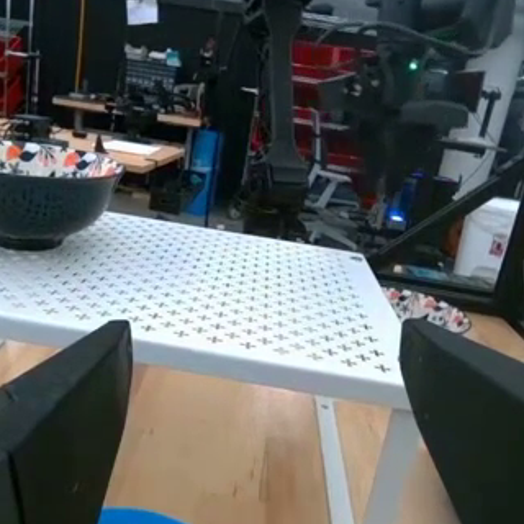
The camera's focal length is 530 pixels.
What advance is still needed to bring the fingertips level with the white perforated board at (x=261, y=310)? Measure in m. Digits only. 0.167
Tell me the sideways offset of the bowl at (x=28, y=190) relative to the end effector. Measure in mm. left 118
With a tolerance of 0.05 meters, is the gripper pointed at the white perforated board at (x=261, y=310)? nope
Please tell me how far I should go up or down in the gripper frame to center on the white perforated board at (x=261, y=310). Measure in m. down 0.072
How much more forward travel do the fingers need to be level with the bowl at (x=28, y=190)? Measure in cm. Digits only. 18.8
